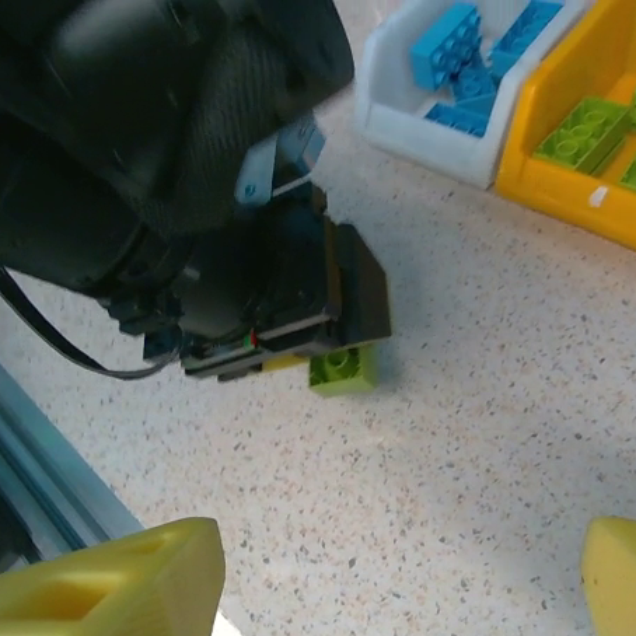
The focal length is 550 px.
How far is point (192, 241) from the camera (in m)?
0.178
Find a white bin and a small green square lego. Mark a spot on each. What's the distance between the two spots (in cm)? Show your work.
White bin: pixel (392, 105), depth ~ 40.8 cm
Small green square lego: pixel (345, 371), depth ~ 27.9 cm
Gap in the image plane ~ 19.3 cm
Depth gap = 40.8 - 27.9 = 12.9 cm
Distance = sqrt(gap in the image plane**2 + depth gap**2) = sqrt(19.3**2 + 12.9**2) = 23.2 cm
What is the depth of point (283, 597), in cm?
28.3
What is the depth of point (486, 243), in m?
0.369
